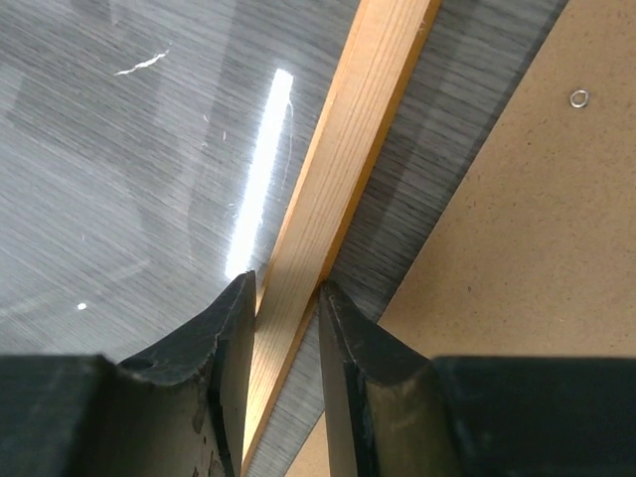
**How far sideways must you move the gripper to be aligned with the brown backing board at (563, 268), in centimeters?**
7.9 centimeters to the right.

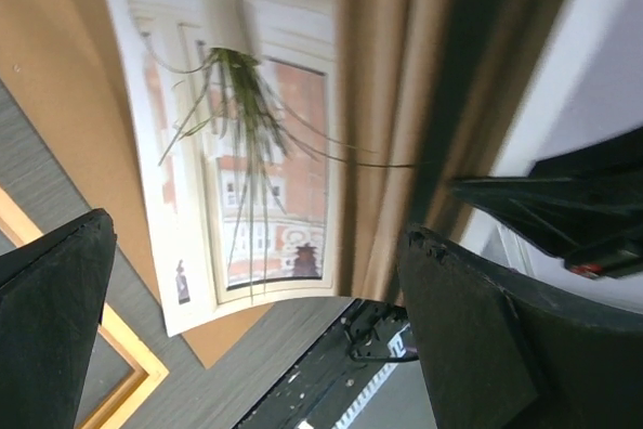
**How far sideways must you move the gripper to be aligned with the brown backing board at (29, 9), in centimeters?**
18.8 centimeters to the left.

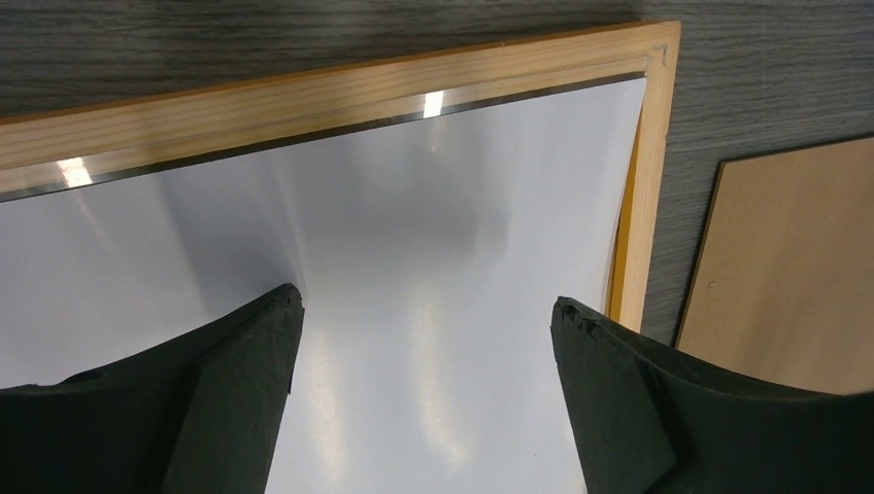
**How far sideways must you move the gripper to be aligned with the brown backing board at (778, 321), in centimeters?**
24.1 centimeters to the right.

